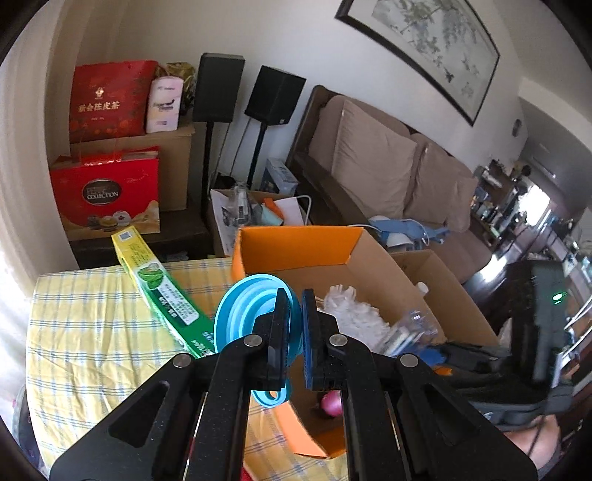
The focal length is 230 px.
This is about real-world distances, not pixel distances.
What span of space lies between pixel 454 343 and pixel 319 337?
188mm

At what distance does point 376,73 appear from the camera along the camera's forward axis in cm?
95.1

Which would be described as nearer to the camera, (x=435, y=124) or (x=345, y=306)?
(x=345, y=306)

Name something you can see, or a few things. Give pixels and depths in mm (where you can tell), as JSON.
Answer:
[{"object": "open orange cardboard box", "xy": [296, 244], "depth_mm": 375}, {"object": "long green carton", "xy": [163, 292], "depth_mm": 236}, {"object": "table", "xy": [85, 333]}, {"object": "collapsible blue funnel", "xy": [241, 315], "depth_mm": 129}, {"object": "white duster", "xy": [352, 315], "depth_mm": 292}]

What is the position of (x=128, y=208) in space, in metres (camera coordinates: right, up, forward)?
(-0.440, 0.080, 0.490)

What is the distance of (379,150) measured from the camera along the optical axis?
960mm

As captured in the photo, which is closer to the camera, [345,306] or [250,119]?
[345,306]

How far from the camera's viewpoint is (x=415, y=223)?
1.003 meters

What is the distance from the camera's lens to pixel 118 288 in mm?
262

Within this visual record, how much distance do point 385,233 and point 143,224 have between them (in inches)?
33.49

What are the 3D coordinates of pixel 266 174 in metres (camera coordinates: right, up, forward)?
(-0.139, 0.326, 1.126)

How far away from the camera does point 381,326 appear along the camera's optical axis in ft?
0.950

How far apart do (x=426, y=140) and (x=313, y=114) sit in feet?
2.536

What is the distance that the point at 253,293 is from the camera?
0.429 ft

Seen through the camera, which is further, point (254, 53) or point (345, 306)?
point (254, 53)

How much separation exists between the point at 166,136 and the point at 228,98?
0.230 metres

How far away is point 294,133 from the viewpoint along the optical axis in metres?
1.061

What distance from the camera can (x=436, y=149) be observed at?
122.5cm
